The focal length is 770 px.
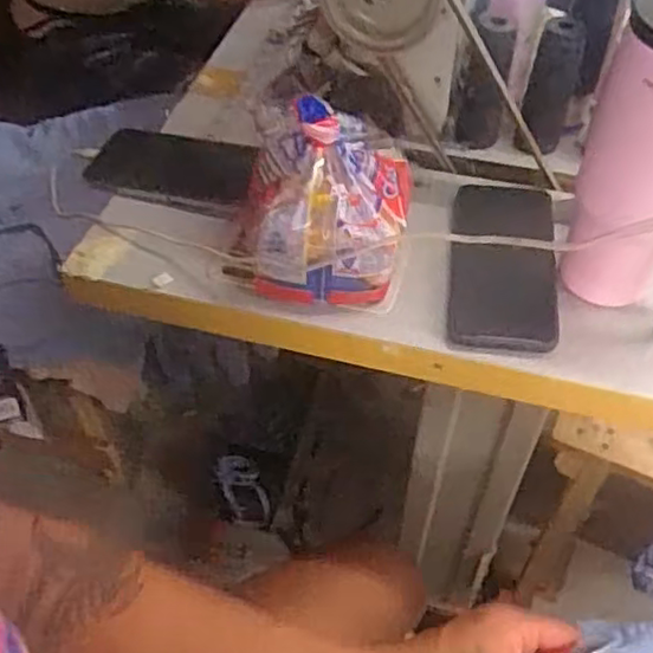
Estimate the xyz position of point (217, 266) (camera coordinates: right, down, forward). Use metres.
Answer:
(-0.085, -0.047, 0.598)

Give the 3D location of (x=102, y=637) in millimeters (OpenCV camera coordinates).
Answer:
(-123, 171, 421)

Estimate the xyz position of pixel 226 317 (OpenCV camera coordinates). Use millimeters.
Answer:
(-77, -7, 592)

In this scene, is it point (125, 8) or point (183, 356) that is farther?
point (183, 356)

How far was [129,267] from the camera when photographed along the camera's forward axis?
1.972 feet

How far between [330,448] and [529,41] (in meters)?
0.785

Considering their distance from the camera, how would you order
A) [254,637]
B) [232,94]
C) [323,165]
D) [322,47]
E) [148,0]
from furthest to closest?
1. [148,0]
2. [232,94]
3. [322,47]
4. [323,165]
5. [254,637]

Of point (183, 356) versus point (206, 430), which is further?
point (206, 430)

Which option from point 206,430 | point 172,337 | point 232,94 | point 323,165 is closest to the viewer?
point 323,165

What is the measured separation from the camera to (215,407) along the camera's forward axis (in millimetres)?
1287

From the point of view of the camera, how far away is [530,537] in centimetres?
117.4

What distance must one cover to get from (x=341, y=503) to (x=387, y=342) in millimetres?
767

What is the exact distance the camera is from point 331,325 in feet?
1.875

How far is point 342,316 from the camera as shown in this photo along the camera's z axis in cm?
57.5

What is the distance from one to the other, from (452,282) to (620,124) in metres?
0.327

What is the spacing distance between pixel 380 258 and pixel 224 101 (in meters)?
0.293

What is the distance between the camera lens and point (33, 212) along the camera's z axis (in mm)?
901

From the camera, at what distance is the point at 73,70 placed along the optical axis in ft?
3.413

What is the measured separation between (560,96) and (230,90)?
0.308 meters

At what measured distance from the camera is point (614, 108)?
18.30 inches

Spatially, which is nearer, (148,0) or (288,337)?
(288,337)

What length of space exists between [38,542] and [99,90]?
0.779 metres

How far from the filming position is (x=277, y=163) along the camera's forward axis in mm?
562
